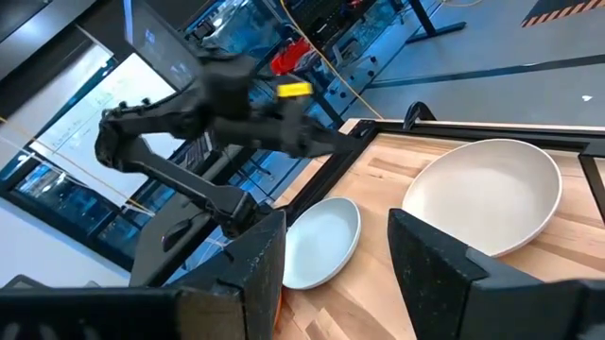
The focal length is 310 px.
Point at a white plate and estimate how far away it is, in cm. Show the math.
Location: (484, 194)
Edges: (435, 160), (548, 219)
Span in the image = √((548 - 435)² + (219 - 160)²) = 127 px
Physical span ≈ 17.5 cm
Depth = focal length · physical span / span in the image = 310 · 17.5 / 127 = 42.7 cm
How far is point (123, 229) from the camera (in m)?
3.136
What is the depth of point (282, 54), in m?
2.632
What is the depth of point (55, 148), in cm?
264.7
